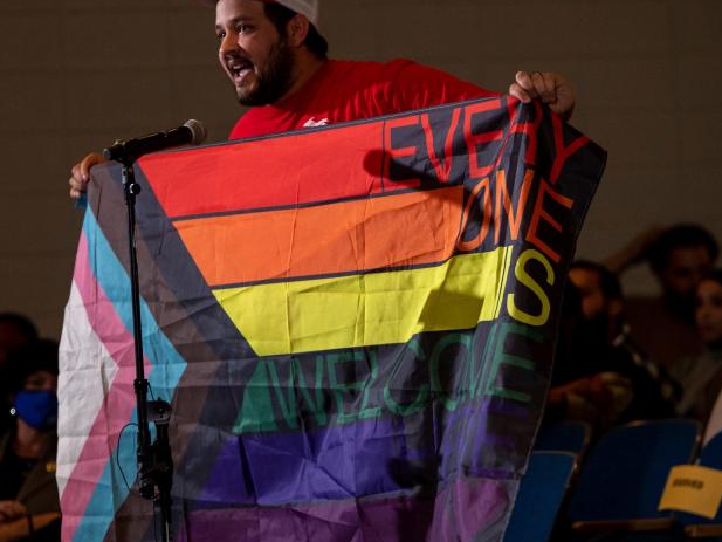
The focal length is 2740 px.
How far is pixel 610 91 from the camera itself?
13.2 m

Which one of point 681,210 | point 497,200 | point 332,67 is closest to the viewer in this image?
point 497,200

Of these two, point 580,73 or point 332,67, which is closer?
point 332,67

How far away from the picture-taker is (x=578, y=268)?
438 inches

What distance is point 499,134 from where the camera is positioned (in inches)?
204

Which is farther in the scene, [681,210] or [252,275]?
[681,210]

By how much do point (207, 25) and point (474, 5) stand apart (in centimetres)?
129

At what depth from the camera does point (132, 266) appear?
523 centimetres

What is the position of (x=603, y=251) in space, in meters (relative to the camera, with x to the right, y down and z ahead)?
(1.15, -0.09, 12.99)

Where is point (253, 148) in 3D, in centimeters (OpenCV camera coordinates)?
(-22, -26, 570)

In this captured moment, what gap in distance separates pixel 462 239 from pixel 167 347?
815mm

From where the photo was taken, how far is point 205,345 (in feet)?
18.3

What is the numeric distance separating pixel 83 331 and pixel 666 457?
2661 millimetres

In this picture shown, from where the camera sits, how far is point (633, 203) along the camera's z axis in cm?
1304

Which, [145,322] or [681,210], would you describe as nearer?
[145,322]

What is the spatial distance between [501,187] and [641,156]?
809 cm

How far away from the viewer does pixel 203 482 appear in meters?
5.43

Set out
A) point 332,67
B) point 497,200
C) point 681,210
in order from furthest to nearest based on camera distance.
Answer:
1. point 681,210
2. point 332,67
3. point 497,200

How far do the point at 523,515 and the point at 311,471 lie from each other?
232 centimetres

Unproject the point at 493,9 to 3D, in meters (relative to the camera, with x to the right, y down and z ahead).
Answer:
(0.63, -1.25, 13.11)

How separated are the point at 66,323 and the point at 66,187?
649 cm

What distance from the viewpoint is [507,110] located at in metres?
5.17

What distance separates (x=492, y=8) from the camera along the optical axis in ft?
43.0
